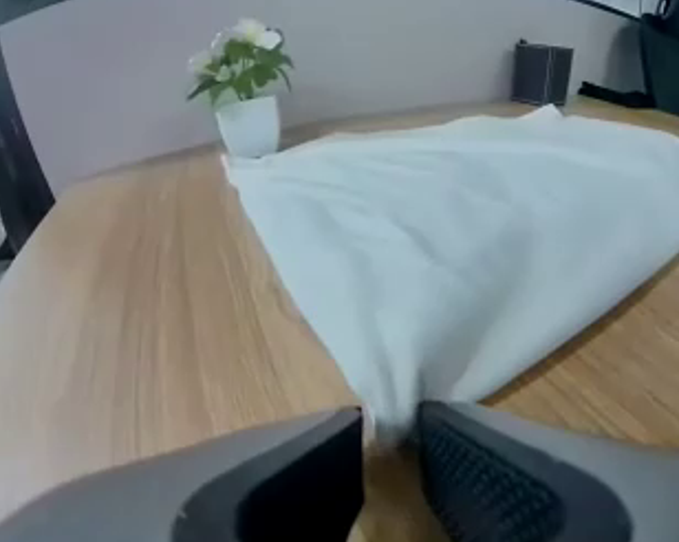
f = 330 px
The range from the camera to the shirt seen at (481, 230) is 177 mm.
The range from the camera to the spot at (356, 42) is 442 mm.
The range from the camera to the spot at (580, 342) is 125 mm.
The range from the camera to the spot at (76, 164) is 397 mm.
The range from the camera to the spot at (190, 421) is 123 mm.
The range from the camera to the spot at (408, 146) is 290 mm.
